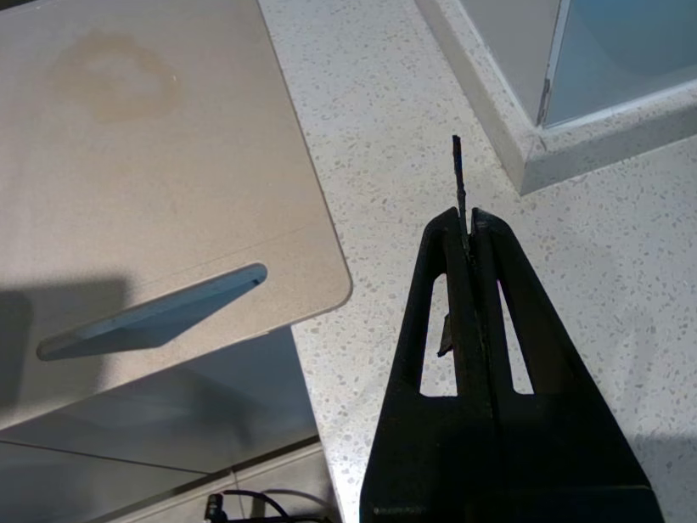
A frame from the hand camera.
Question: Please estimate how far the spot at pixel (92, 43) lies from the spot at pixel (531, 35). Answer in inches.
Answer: around 14.7 inches

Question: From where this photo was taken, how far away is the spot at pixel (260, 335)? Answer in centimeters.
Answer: around 35.7 centimeters

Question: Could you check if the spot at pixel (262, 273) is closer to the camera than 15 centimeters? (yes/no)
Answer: no

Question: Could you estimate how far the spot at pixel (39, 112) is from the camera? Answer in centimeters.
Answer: around 45.6 centimeters

